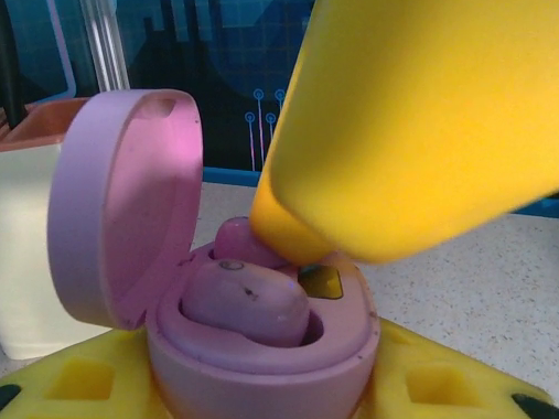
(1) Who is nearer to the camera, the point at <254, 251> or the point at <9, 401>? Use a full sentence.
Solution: Between the point at <254, 251> and the point at <9, 401>, the one closer to the camera is the point at <9, 401>.
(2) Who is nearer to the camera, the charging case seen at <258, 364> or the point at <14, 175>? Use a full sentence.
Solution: Between the charging case seen at <258, 364> and the point at <14, 175>, the one closer to the camera is the charging case seen at <258, 364>.
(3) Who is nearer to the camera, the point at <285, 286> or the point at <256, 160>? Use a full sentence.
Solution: Between the point at <285, 286> and the point at <256, 160>, the one closer to the camera is the point at <285, 286>.
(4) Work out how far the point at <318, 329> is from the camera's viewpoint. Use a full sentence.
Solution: The point at <318, 329> appears at a camera distance of 7 cm.
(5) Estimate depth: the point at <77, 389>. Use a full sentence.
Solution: From the viewpoint of this photo, the point at <77, 389> is 7 cm away.
